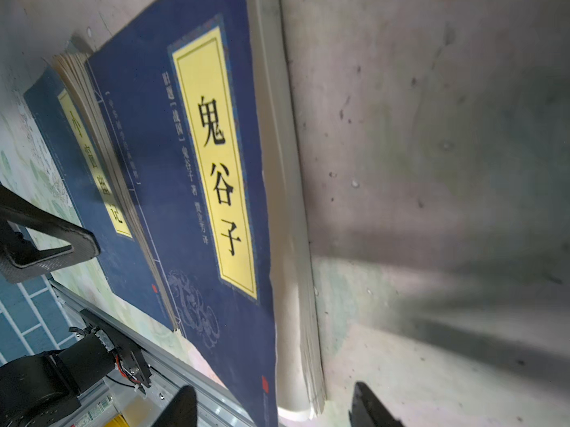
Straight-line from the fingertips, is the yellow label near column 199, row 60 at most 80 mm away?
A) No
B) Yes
A
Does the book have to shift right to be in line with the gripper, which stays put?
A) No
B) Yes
B
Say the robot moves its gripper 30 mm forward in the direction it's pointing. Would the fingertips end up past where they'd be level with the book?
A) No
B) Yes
A
